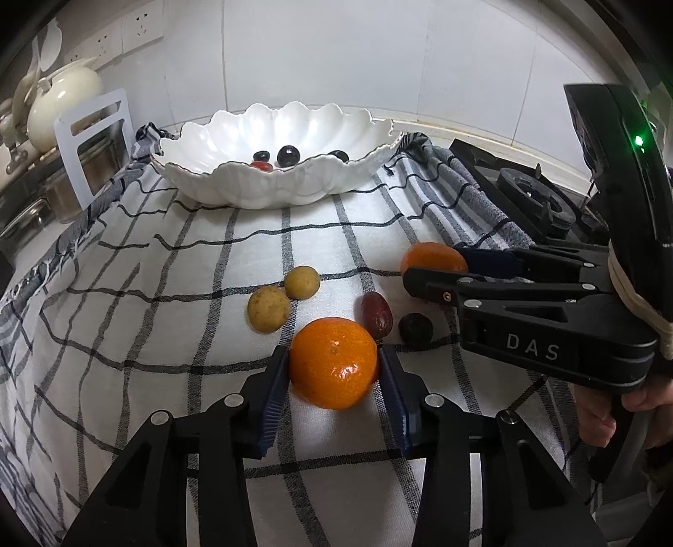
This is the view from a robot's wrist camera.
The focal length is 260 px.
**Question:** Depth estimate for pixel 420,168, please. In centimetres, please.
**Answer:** 31.5 cm

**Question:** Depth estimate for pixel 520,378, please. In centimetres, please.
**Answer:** 12.6 cm

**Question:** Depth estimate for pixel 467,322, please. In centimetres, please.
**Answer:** 8.4 cm

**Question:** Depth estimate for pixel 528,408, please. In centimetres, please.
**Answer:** 11.3 cm

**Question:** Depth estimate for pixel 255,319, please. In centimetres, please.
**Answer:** 14.1 cm

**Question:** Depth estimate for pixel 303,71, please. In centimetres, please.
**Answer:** 30.9 cm

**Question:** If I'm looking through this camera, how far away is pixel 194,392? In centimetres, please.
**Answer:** 12.3 cm

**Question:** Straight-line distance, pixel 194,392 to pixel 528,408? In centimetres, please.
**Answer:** 20.1 cm

